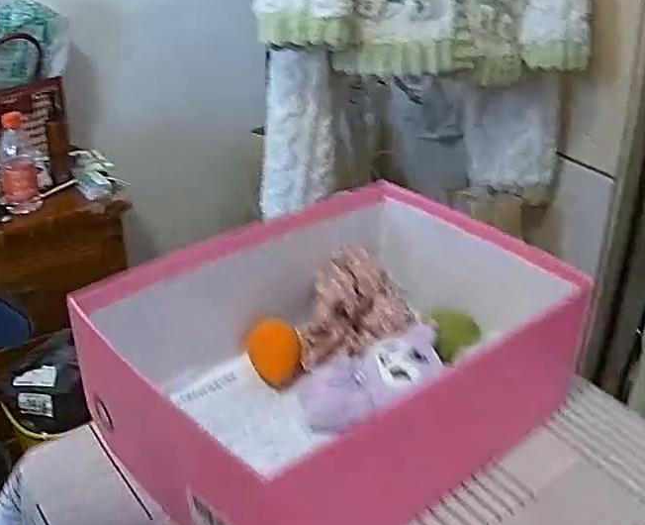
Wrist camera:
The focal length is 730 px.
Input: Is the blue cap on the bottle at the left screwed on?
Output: The bottle's cap is orange, not blue.
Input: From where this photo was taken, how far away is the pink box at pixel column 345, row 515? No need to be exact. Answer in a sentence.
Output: It's about 370 millimetres away.
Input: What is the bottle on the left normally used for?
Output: It is normally used for holding a drink or another liquid.
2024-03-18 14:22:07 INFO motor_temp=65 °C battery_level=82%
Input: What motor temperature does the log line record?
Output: The log line records a motor temperature of 65 °C.
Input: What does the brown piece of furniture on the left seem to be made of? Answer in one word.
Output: Wood
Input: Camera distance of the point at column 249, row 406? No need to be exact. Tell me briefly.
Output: Roughly 515 millimetres.
